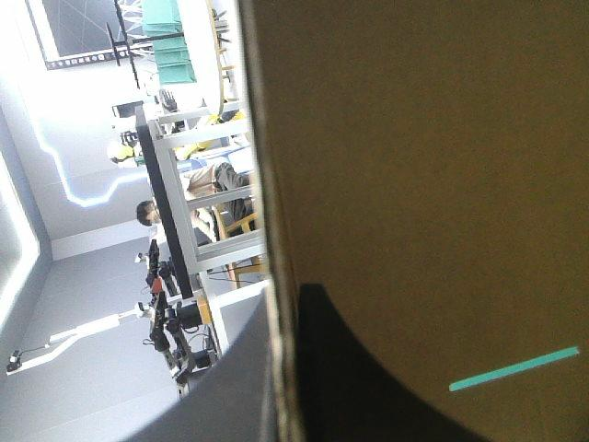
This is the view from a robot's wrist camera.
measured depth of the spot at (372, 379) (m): 0.07
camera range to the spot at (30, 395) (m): 3.21
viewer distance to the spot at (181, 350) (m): 2.58
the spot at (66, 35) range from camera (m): 4.24
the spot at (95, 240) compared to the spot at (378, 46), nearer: spot at (378, 46)
